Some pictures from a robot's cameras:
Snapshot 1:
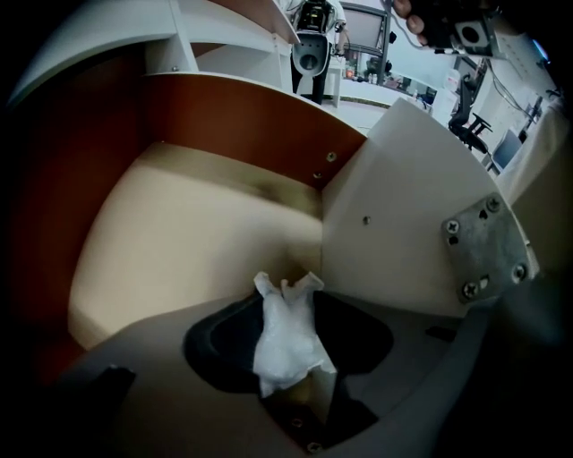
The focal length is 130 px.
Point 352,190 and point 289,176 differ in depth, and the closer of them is point 352,190.
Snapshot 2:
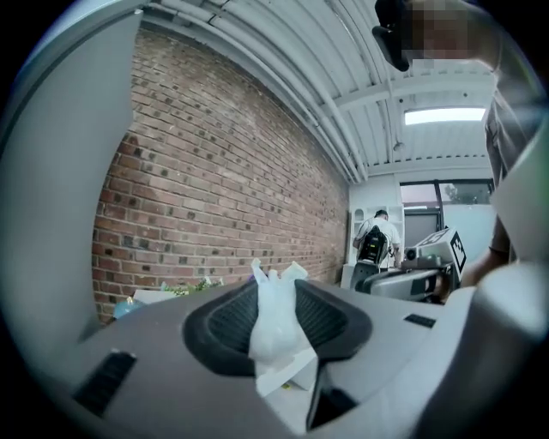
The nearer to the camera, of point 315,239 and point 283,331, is point 283,331.
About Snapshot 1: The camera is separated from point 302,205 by 7 inches.
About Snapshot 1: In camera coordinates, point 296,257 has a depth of 6 inches.
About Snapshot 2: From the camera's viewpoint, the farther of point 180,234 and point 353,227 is point 353,227.
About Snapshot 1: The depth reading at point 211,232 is 5 inches.
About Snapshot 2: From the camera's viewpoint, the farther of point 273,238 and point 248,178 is point 273,238.
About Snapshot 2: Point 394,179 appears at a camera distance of 87 inches.
